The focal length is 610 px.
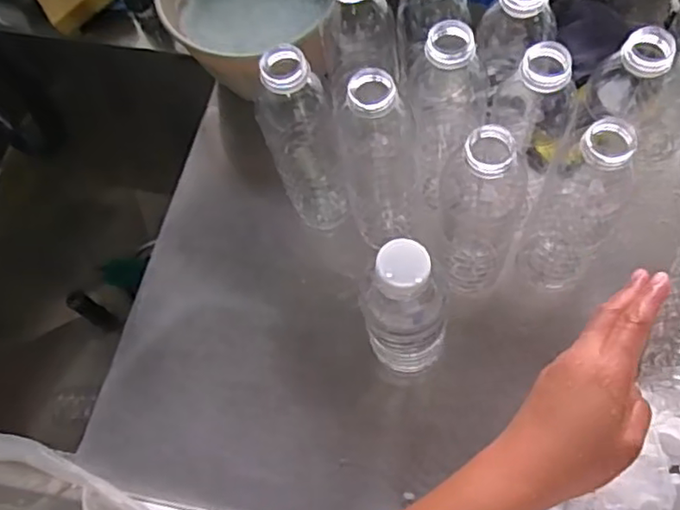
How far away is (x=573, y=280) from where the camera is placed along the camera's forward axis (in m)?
0.534

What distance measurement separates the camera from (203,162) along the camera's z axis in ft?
2.031

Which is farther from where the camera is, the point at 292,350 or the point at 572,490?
the point at 292,350

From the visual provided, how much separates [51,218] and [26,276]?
11.0cm

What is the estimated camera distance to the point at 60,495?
51.5 cm

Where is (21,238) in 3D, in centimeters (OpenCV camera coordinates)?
(-54.1, -2.5, 108.8)

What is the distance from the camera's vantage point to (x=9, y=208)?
108.5 centimetres

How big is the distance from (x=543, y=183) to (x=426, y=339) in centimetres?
22.7

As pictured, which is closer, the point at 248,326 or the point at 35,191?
the point at 248,326

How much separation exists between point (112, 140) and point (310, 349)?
65.6 cm

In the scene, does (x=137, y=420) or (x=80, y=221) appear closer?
(x=137, y=420)

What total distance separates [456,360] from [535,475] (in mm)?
201

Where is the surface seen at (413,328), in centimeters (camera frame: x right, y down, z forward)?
(4.9, 4.9, 39.4)

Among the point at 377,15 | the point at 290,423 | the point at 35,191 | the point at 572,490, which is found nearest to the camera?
the point at 572,490

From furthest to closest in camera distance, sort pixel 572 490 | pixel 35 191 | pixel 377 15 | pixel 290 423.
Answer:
pixel 35 191 → pixel 290 423 → pixel 377 15 → pixel 572 490

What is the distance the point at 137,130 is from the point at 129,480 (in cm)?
69.1

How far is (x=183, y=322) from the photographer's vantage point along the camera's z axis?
0.568 m

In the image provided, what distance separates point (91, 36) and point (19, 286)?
52.8 centimetres

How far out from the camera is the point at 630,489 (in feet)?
1.394

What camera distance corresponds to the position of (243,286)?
22.69 inches

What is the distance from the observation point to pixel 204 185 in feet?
2.014

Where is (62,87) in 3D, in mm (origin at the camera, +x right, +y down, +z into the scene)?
(-401, -242, 933)

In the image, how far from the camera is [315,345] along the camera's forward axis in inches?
21.75
